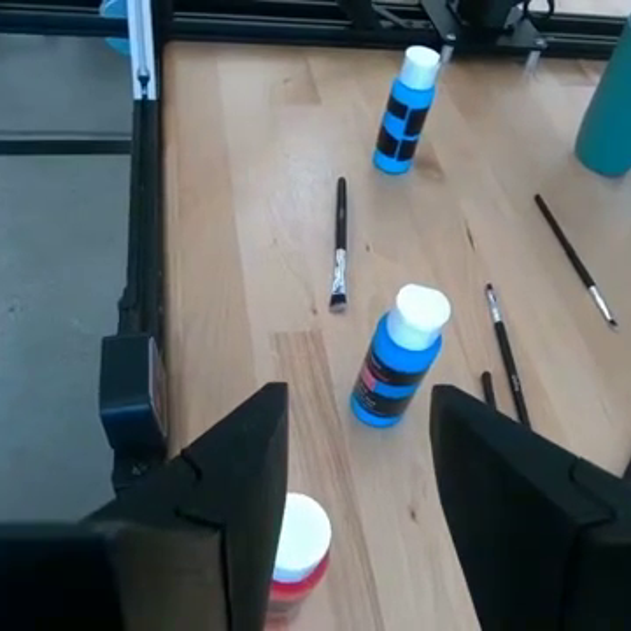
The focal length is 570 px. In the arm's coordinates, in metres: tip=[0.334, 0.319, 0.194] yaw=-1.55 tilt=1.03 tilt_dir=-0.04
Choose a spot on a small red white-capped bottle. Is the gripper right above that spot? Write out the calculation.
Small red white-capped bottle: at (305, 526)
Spot straight below the gripper: (314, 563)
Offset right in the image ~ -0.004 m
Offset up in the image ~ 0.011 m
Image right, in the arm's axes = (cos(yaw), sin(yaw)) = (cos(-1.55), sin(-1.55)) = (0.021, -1.000)
Image up, in the arm's axes = (-sin(yaw), cos(yaw)) = (1.000, 0.021)
Move = offset right * image right + offset up * image up = -0.004 * (0.021, -1.000) + 0.011 * (1.000, 0.021) = (0.011, 0.004) m
Target = tip + move = (0.334, 0.319) + (0.011, 0.004) = (0.345, 0.323) m
Distance to move = sqrt(0.011**2 + 0.004**2) = 0.012 m
Lined up (within 0.02 m)? 0.012 < 0.02, so yes
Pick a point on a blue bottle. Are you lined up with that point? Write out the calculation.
Blue bottle: at (404, 351)
Spot straight below the gripper: (314, 563)
Offset right in the image ~ 0.046 m
Offset up in the image ~ 0.106 m
Image right, in the arm's axes = (cos(yaw), sin(yaw)) = (cos(-1.55), sin(-1.55)) = (0.021, -1.000)
Image up, in the arm's axes = (-sin(yaw), cos(yaw)) = (1.000, 0.021)
Move = offset right * image right + offset up * image up = 0.046 * (0.021, -1.000) + 0.106 * (1.000, 0.021) = (0.107, -0.044) m
Target = tip + move = (0.334, 0.319) + (0.107, -0.044) = (0.441, 0.275) m
Distance to move = sqrt(0.107**2 + (-0.044)**2) = 0.116 m
Lined up (within 0.02 m)? 0.116 >= 0.02, so no
